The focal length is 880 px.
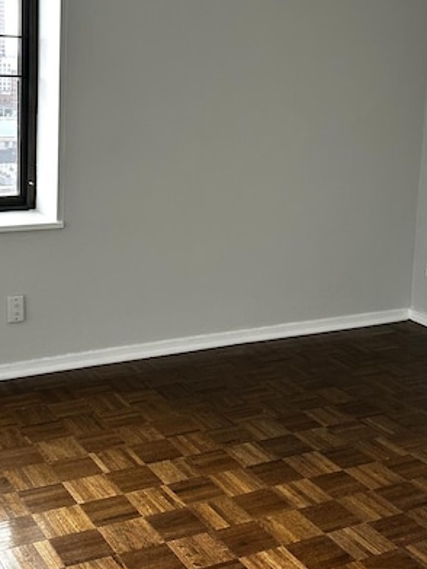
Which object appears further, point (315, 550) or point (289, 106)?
point (289, 106)

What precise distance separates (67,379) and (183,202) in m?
0.98

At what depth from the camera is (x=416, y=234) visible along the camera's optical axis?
5004mm

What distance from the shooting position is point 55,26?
3728 mm

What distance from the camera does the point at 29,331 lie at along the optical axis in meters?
4.01

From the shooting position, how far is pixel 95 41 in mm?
3810

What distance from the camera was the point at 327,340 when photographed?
15.5 ft

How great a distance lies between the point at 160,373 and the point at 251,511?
4.03 feet

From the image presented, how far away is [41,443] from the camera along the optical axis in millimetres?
3407

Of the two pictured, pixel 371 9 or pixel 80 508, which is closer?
pixel 80 508

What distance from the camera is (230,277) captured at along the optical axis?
14.6 feet

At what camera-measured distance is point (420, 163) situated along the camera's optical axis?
4.91 meters

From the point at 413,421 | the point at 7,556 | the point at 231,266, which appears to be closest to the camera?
the point at 7,556

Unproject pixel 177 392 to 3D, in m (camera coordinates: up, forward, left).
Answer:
(-0.46, 3.94, 0.16)

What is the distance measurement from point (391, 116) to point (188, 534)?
2.72 metres

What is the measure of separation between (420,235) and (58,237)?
2.12 meters

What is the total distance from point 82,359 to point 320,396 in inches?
43.2

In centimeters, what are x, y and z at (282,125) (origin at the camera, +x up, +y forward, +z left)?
(80, 439, -35)

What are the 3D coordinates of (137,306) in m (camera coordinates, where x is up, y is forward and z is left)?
(-0.10, 4.25, 0.36)

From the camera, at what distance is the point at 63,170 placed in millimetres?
3886

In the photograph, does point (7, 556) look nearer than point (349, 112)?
Yes

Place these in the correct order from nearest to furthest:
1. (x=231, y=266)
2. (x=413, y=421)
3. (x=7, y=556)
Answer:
(x=7, y=556) → (x=413, y=421) → (x=231, y=266)

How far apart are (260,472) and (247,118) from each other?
1783mm
